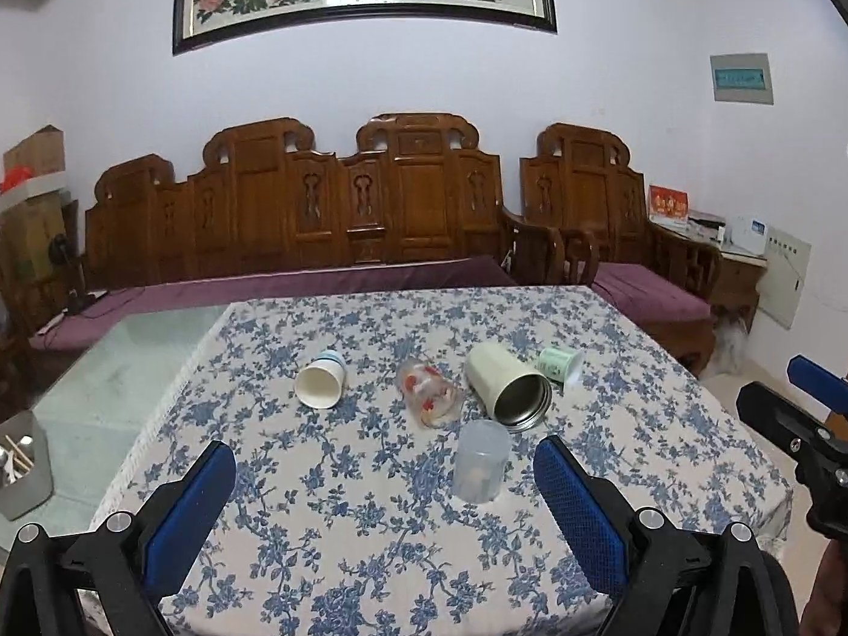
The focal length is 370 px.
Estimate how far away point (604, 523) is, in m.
0.067
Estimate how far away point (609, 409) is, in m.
0.498
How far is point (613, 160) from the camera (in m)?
1.434
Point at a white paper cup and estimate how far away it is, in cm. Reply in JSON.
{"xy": [320, 383], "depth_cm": 53.8}
